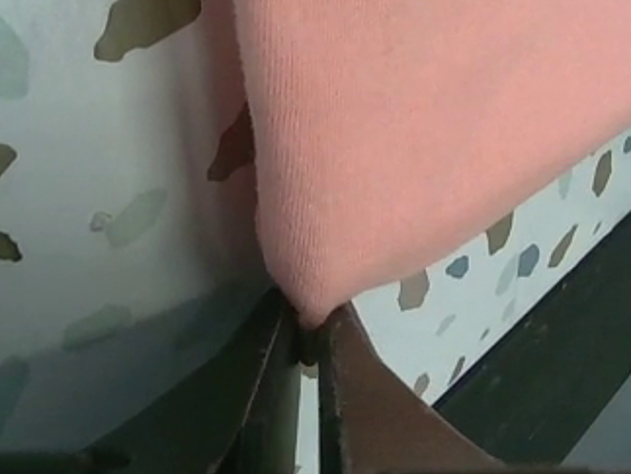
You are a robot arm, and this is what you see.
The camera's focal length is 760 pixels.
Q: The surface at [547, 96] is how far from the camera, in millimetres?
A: 159 millimetres
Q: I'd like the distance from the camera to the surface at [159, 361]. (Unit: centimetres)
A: 13.4 centimetres
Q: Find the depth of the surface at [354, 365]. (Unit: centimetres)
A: 10.2 centimetres
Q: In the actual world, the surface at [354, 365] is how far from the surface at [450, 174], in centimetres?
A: 5.0 centimetres
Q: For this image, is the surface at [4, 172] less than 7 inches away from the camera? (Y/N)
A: Y
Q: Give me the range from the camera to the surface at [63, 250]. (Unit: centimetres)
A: 11.0 centimetres
